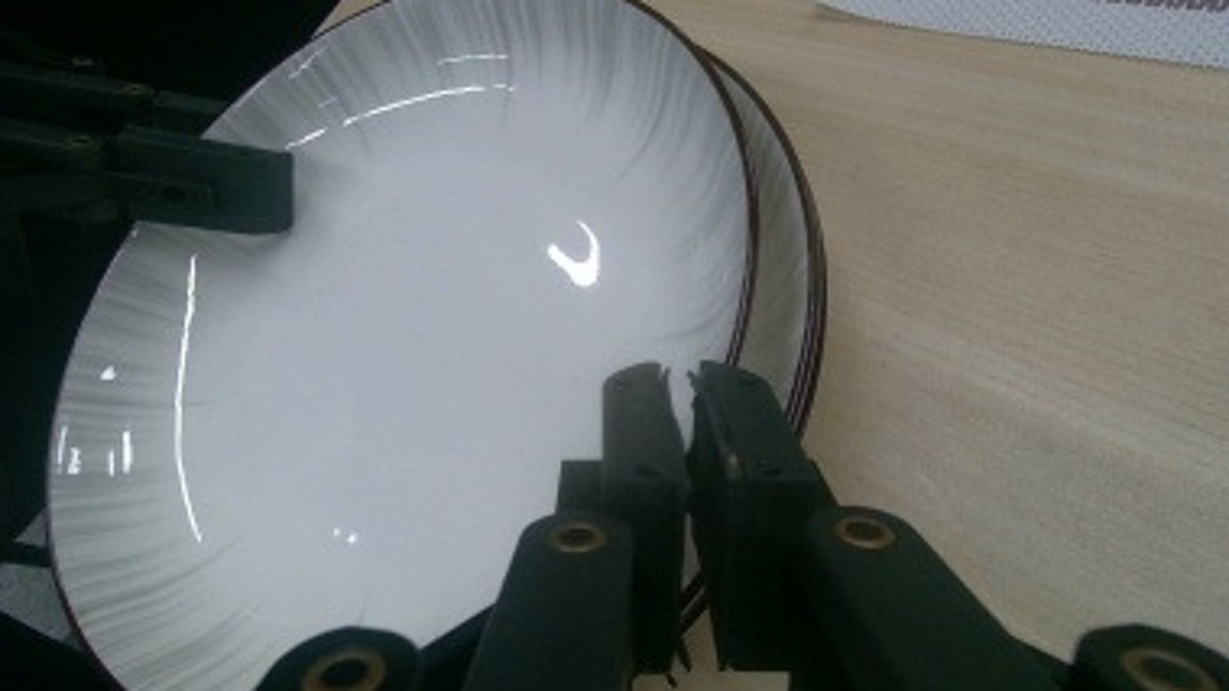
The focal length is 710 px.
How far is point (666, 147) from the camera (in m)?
0.171
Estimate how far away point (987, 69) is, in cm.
17.1
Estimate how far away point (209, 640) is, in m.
0.165
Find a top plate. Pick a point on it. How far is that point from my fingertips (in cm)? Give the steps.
Where the fingertips would meet: pixel (670, 410), depth ≈ 11.2 cm
Top plate: pixel (332, 397), depth ≈ 19.6 cm
Ahead = object depth - fingertip depth = 19.6 - 11.2 = 8.4 cm
Right of the fingertips ≈ -8.8 cm
Down from the fingertips ≈ 0.1 cm
Straight-line distance = √(ahead² + right² + down²) = √(8.4² + (-8.8)² + 0.1²) = 12.2 cm
